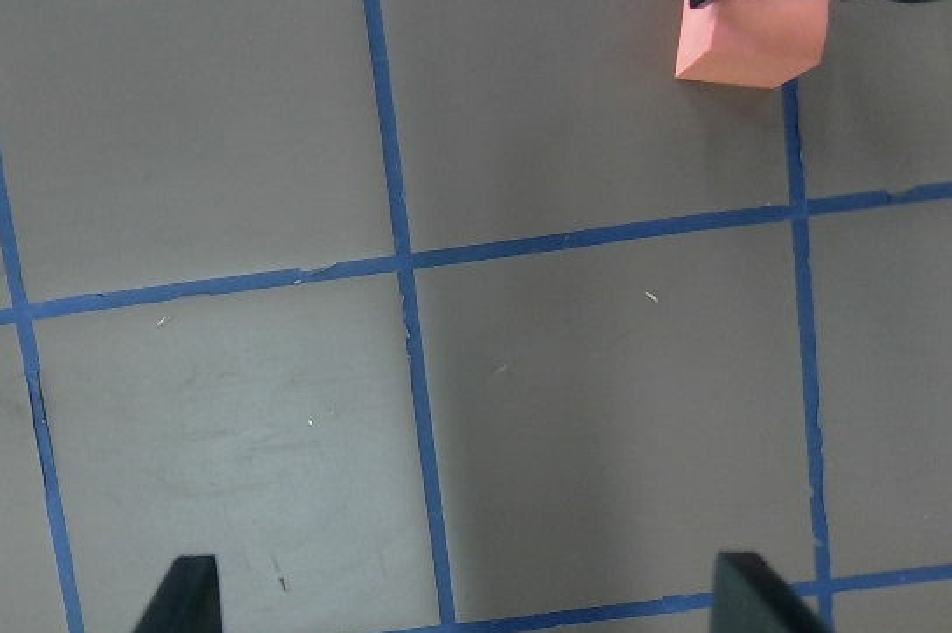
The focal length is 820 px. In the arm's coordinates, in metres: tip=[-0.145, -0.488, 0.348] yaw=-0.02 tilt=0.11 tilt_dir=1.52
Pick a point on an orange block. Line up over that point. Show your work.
Orange block: pixel (755, 39)
Where the gripper would land: (436, 380)
Error right in the image ≈ 0.165 m
Error up in the image ≈ 0.181 m
Image right, in the arm's axes = (cos(yaw), sin(yaw)) = (cos(-0.02), sin(-0.02)) = (1.000, -0.020)
Image up, in the arm's axes = (-sin(yaw), cos(yaw)) = (0.020, 1.000)
Move = error right × image right + error up × image up = 0.165 × (1.000, -0.020) + 0.181 × (0.020, 1.000) = (0.169, 0.178) m
Target = tip + move = (-0.145, -0.488) + (0.169, 0.178) = (0.024, -0.310) m
Length of the move = √(0.169² + 0.178²) = 0.245 m
Lined up before the move (within 0.02 m)? 0.245 ≥ 0.02, so no
